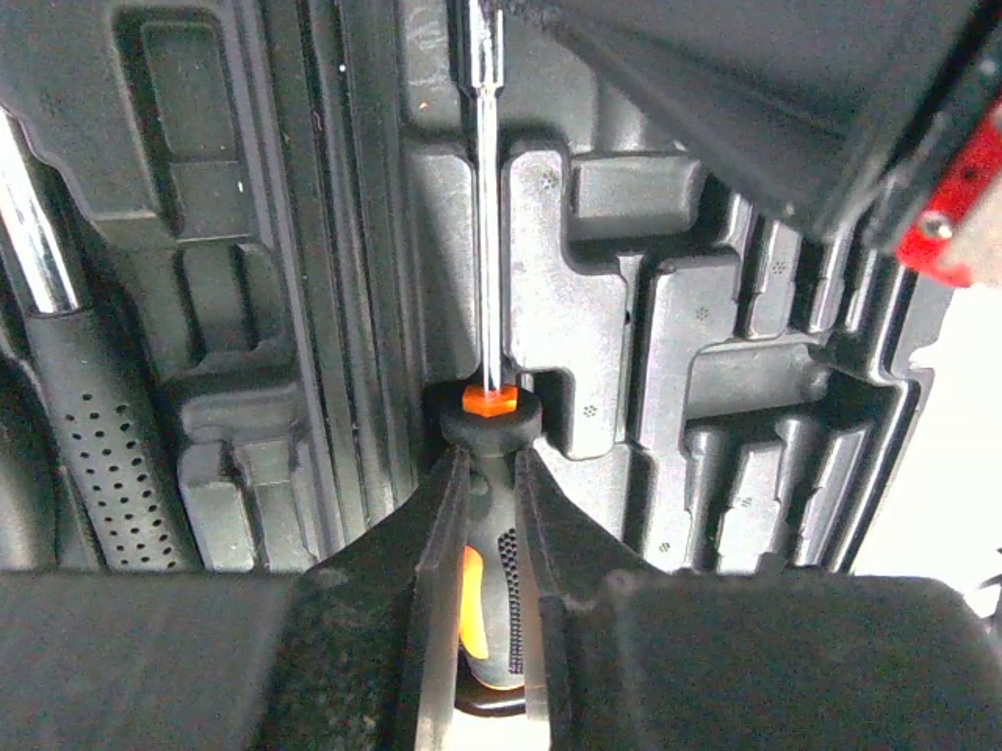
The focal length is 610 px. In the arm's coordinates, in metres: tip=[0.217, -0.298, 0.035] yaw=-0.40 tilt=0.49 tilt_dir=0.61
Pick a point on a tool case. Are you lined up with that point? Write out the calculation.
Tool case: pixel (259, 160)
Going straight down, the gripper lands at: (489, 458)
Offset right in the picture ~ -0.042 m
Offset up in the picture ~ 0.071 m
Picture right, in the arm's axes = (cos(yaw), sin(yaw)) = (cos(-0.40), sin(-0.40)) = (0.921, -0.389)
Picture up, in the arm's axes = (-sin(yaw), cos(yaw)) = (0.389, 0.921)
Move = offset right * picture right + offset up * picture up = -0.042 * (0.921, -0.389) + 0.071 * (0.389, 0.921) = (-0.011, 0.082) m
Goal = tip + move = (0.217, -0.298) + (-0.011, 0.082) = (0.206, -0.216) m
Length of the move = sqrt((-0.011)**2 + 0.082**2) = 0.083 m
Lined up (within 0.02 m)? 0.083 >= 0.02, so no
